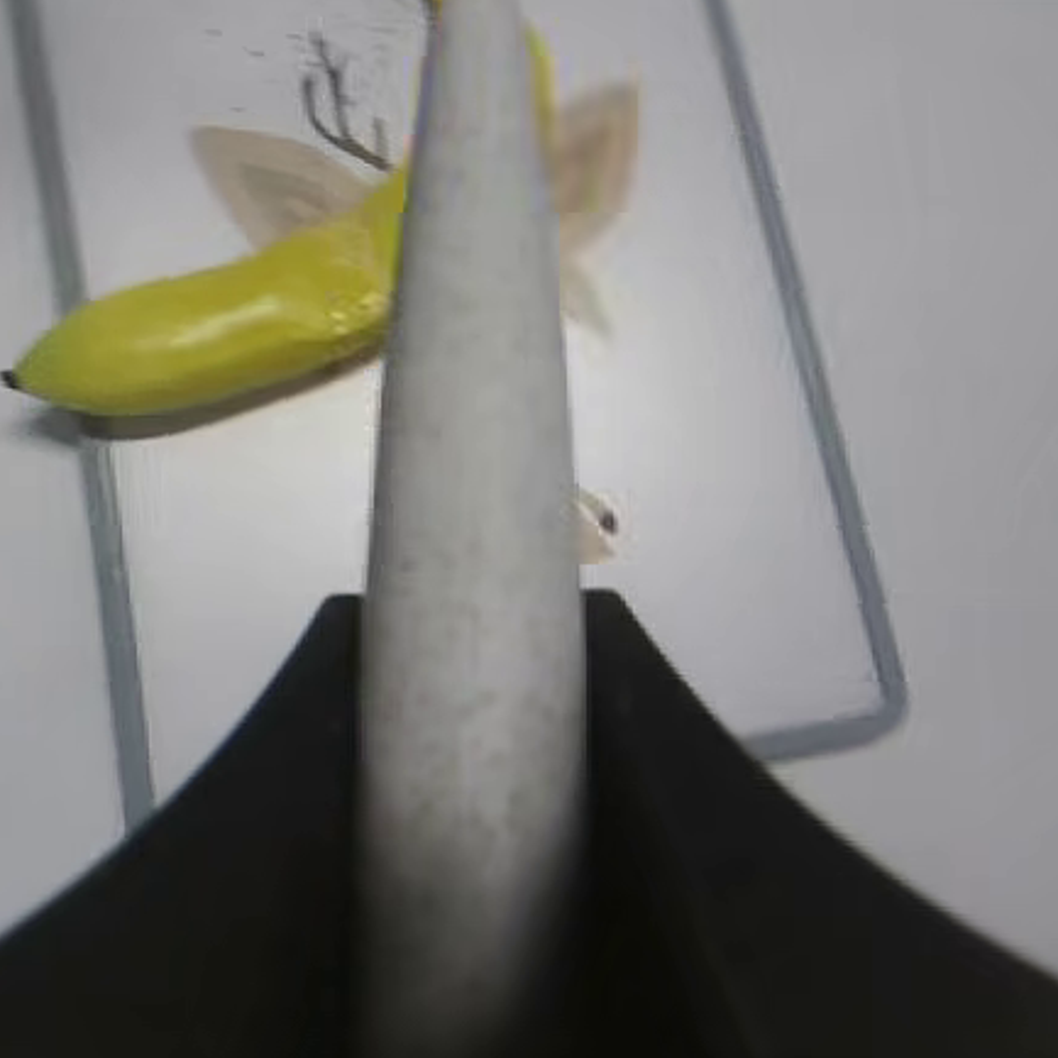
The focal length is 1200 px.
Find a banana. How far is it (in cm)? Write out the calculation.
Position in the image: (206, 338)
Opposite edges: (203, 270), (256, 389)
Size in the image = √((256 − 203)² + (389 − 270)²) = 130 px
Physical size ≈ 3.4 cm
Distance = focal length × physical size / size in the image = 1200 × 3.4 / 130 = 31.4 cm
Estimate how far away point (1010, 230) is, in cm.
38.1
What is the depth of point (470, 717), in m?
0.092
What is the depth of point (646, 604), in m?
0.338
